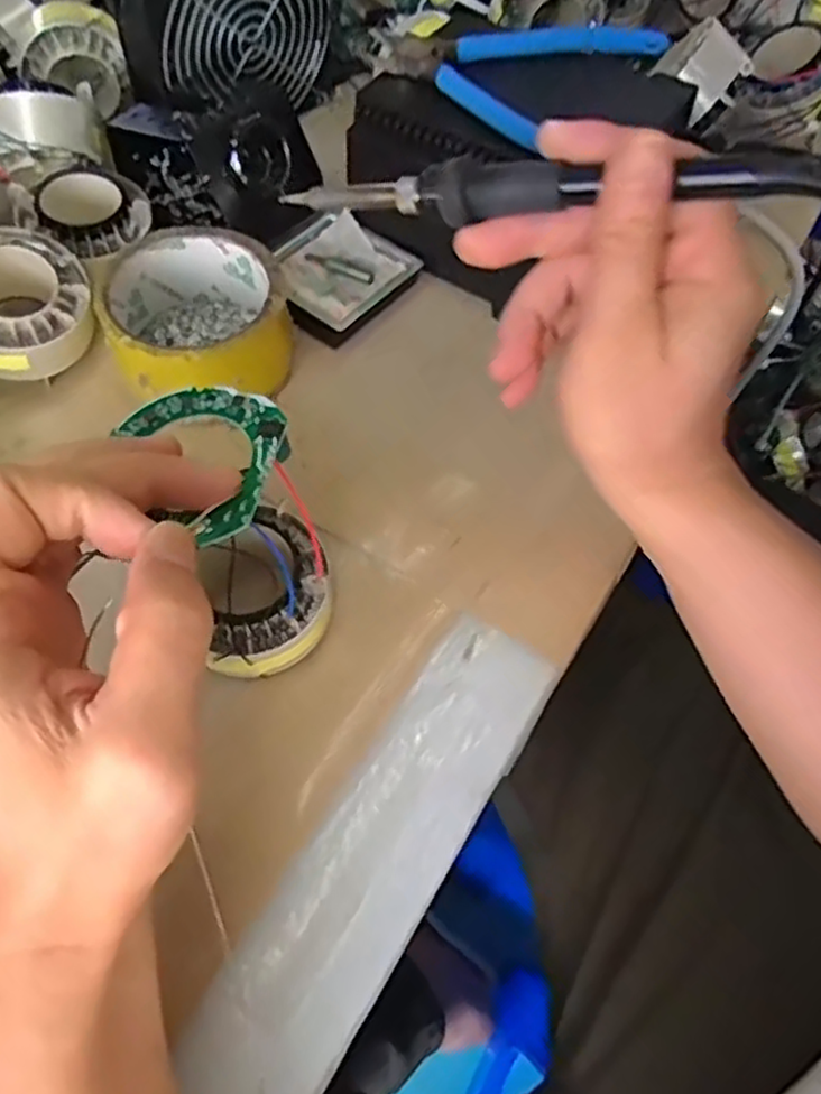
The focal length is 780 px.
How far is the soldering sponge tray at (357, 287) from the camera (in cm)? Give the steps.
Opposite edges: (298, 324), (390, 241)
Real size parallel to the image plane ≈ 6.6 cm
Apparent size = √((390 - 298)² + (324 - 241)²) = 124 px
Distance = focal length × real size / apparent size = 780 × 6.6 / 124 = 41.5 cm
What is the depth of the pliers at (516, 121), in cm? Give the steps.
Opposite edges: (377, 53), (664, 53)
Real size parallel to the image plane ≈ 14.2 cm
Apparent size = 664 - 377 = 287 px
Distance = focal length × real size / apparent size = 780 × 14.2 / 287 = 38.6 cm
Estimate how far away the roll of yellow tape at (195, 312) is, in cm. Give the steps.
Opposite edges: (96, 311), (288, 311)
Real size parallel to the image plane ≈ 9.4 cm
Apparent size = 288 - 96 = 192 px
Distance = focal length × real size / apparent size = 780 × 9.4 / 192 = 38.2 cm
